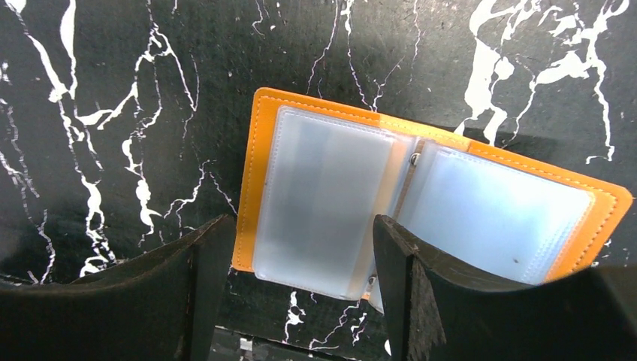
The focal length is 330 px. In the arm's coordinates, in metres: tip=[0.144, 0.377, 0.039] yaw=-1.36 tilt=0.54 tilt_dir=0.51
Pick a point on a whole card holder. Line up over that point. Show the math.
Whole card holder: pixel (345, 165)
Going straight down, the gripper lands at: (308, 208)
Offset right in the picture ≈ 0.018 m
Offset up in the picture ≈ 0.024 m
Picture right, in the arm's axes = (cos(yaw), sin(yaw)) = (cos(-1.36), sin(-1.36)) = (0.209, -0.978)
Picture up, in the arm's axes = (-sin(yaw), cos(yaw)) = (0.978, 0.209)
Move = offset right × picture right + offset up × picture up = 0.018 × (0.209, -0.978) + 0.024 × (0.978, 0.209) = (0.027, -0.013) m
Target = tip + move = (0.144, 0.377) + (0.027, -0.013) = (0.171, 0.364) m
Length of the move = √(0.027² + (-0.013)²) = 0.030 m
Lined up before moving (within 0.02 m)? 0.030 ≥ 0.02, so no
